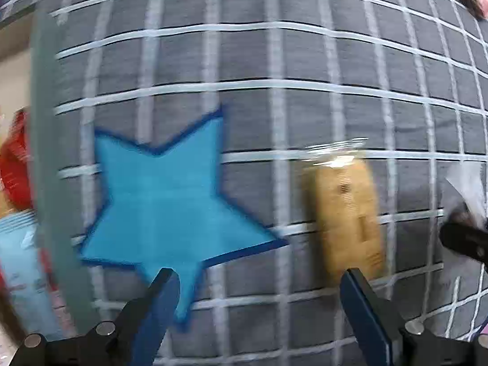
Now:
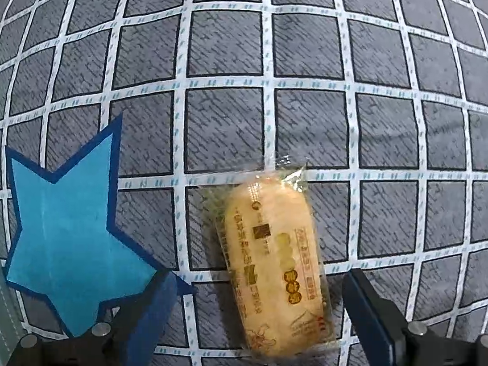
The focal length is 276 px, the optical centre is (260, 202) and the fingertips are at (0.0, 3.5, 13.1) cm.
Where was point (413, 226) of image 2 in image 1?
[428, 190]
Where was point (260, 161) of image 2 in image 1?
[333, 143]
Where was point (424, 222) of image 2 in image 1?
[434, 188]
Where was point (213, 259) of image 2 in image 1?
[306, 215]
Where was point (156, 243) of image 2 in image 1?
[259, 204]
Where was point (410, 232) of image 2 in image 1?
[426, 195]
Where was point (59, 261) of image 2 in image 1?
[158, 229]
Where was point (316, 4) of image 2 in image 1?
[360, 32]
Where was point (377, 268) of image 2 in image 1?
[407, 220]
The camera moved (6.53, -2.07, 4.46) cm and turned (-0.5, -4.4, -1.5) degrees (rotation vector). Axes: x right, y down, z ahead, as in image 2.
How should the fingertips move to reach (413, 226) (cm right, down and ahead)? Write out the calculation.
Same point in image 1: (428, 190)
Lens distortion: too large to triangulate
Estimated depth ≈ 14.1 cm
Right of the camera ≈ 8.8 cm
Down from the camera ≈ 1.4 cm
From the fingertips = (right, down, depth) - fingertips = (8.8, 1.4, 14.1) - (0.0, 3.5, 13.1) = (8.8, -2.1, 1.0) cm
Is that point where the fingertips would close? no
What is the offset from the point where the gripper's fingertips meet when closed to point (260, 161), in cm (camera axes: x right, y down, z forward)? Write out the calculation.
Same point in image 1: (333, 143)
Lens distortion: small
With the camera's turn undone = (333, 143) rotated by (0.5, 4.4, 1.5) degrees = (358, 141)
Parallax in x = 358 - 260 = 98 px
Pixels from centre = 358 - 260 = 98 px
Depth = (focal length * move right - pixels from centre * move ahead) / parallax = (276 * 6.53 - 98 * 4.46) / 98 = (1802.28 - 437.08) / 98 = 1365.2 / 98 = 13.9 cm
Right of the camera = (x - centre x) * depth / focal length = (260 - 260) * 13.9 / 276 = 0.0 cm
Down from the camera = (y - centre y) * depth / focal length = (161 - 202) * 13.9 / 276 = -2.1 cm
From the fingertips = (right, down, depth) - fingertips = (0.0, -2.1, 13.9) - (0.0, 3.5, 13.1) = (0.0, -5.6, 0.8) cm
Is that point where the fingertips would close? no
